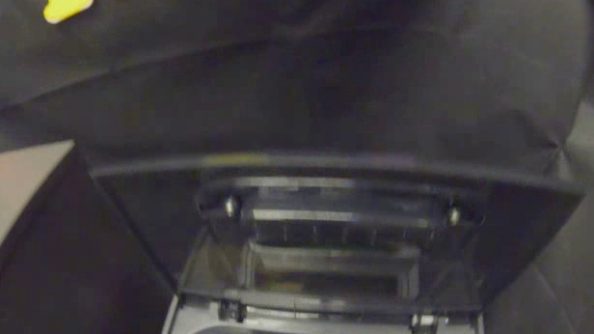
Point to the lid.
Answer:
[335,242]

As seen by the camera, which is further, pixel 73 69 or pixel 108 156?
pixel 108 156

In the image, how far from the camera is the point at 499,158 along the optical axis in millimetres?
518

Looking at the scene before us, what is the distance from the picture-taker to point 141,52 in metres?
0.443

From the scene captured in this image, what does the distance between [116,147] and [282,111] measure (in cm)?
36.7

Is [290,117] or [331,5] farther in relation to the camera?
[290,117]

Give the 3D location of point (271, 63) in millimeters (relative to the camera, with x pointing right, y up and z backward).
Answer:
(-38, 199, -489)

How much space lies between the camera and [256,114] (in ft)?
1.858

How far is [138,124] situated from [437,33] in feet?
1.900

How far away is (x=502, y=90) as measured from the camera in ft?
1.450

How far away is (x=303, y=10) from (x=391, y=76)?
0.200 meters

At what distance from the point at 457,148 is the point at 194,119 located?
0.513 meters

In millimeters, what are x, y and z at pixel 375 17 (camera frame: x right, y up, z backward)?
(127, 279, -429)

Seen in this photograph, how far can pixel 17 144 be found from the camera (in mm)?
542

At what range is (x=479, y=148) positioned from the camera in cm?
53.3

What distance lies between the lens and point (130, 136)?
22.86 inches

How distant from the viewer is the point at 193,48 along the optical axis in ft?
1.485
